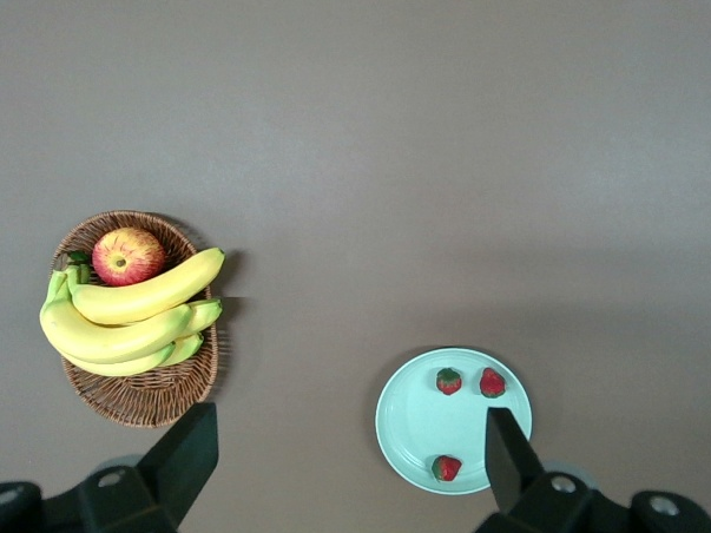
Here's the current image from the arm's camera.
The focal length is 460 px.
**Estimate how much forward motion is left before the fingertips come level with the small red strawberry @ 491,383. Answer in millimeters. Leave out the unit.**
402

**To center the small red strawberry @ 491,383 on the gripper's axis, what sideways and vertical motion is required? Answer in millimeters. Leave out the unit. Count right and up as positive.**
[149, -130]

